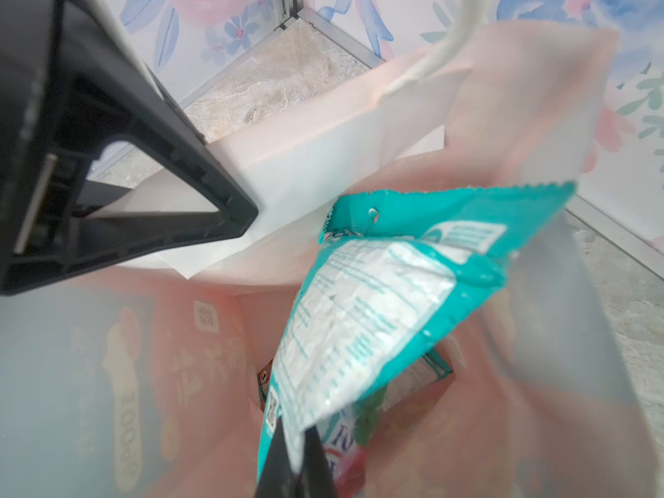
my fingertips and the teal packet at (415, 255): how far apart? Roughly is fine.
62 millimeters.
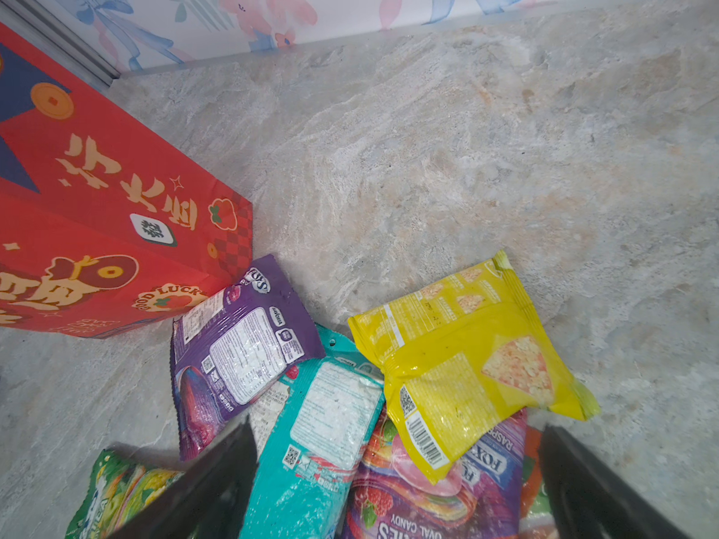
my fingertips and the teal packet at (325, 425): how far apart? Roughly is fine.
155 millimeters.
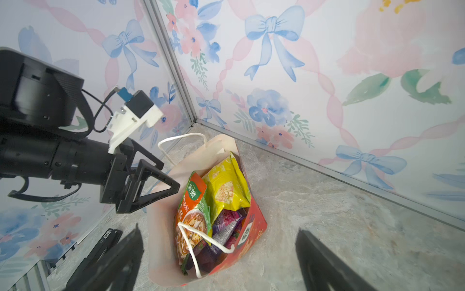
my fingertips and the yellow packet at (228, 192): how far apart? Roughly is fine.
189 millimeters.
